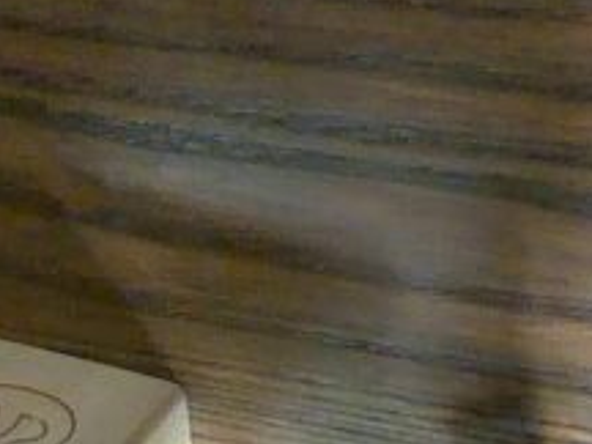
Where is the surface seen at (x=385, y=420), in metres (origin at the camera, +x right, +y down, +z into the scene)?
(0.011, 0.023, 0.102)

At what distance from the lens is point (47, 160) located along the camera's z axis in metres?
0.11

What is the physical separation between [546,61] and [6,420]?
7.3cm

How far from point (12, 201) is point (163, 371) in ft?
0.09

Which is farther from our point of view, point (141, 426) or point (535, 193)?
point (141, 426)

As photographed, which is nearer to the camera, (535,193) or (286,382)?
(535,193)

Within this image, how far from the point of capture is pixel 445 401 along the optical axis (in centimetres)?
9.8

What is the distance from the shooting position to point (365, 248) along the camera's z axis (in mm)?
94

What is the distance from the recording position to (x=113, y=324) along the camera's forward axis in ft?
0.37

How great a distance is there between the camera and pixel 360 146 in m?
0.09

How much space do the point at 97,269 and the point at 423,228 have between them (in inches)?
1.68

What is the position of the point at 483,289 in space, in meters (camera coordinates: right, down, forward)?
(0.019, 0.007, 0.090)

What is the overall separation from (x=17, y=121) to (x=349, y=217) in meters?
0.04

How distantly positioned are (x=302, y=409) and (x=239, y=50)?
4.3cm

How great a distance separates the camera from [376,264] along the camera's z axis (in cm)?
9.4

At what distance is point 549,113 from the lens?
0.262 ft

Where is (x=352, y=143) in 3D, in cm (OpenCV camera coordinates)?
(0.6, -0.8, 9.0)

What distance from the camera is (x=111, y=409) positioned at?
0.352 ft

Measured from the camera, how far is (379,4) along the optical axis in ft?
0.27
